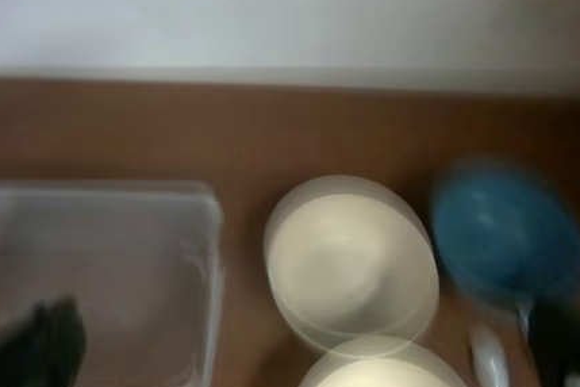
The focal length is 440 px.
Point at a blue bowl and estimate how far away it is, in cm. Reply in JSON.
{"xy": [510, 251], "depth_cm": 52.8}
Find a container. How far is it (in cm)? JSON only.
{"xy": [354, 280], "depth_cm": 49.0}
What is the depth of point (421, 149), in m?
0.611
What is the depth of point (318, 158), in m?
0.583
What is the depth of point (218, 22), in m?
0.584
